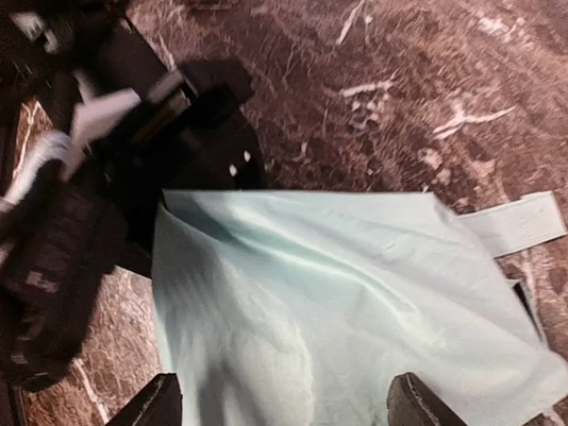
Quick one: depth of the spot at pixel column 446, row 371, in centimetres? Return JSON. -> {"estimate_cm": 13.4}
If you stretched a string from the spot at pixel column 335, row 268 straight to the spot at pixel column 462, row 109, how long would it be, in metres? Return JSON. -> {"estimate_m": 0.161}
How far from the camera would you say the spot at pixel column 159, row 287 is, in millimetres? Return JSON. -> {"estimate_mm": 134}
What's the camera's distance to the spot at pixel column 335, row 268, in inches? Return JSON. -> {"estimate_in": 5.7}
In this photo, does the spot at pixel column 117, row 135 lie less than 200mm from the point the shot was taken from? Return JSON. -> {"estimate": true}
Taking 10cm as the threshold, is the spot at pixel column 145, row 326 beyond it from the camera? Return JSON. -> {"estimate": true}
